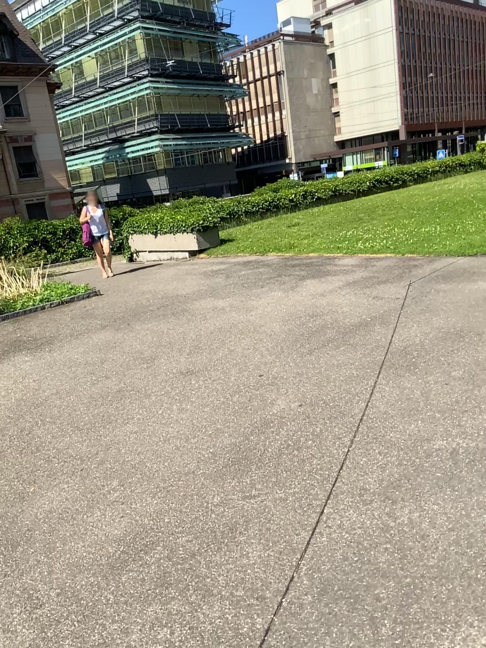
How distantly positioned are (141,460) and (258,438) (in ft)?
2.14

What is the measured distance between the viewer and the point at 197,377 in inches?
160

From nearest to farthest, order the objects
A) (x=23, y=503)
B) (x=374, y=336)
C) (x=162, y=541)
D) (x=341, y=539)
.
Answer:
(x=341, y=539) → (x=162, y=541) → (x=23, y=503) → (x=374, y=336)

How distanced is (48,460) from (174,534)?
1187 mm

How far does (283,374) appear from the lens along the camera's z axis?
384cm

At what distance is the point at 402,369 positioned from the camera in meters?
3.59

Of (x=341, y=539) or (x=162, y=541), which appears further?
(x=162, y=541)

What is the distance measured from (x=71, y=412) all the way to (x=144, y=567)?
6.07 ft

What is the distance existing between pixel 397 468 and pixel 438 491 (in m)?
0.24

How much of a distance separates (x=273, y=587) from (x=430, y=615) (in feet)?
1.72

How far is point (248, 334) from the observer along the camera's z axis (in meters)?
4.84

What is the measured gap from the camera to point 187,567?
2.07 meters

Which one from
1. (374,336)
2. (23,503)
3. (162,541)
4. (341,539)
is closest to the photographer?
(341,539)

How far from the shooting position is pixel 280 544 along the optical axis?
210 cm

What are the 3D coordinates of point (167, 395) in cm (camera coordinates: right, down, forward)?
(-53, 55, 381)

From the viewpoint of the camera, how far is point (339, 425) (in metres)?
2.98

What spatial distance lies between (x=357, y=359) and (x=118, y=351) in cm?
220

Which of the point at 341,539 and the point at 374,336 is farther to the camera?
the point at 374,336

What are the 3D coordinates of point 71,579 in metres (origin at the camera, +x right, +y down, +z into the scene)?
(-0.67, 1.04, 2.12)

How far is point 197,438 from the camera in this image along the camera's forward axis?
10.2ft

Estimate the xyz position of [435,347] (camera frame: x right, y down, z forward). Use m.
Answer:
(1.41, 0.22, 3.90)

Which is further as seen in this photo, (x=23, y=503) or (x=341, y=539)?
(x=23, y=503)

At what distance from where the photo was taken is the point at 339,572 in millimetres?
1915
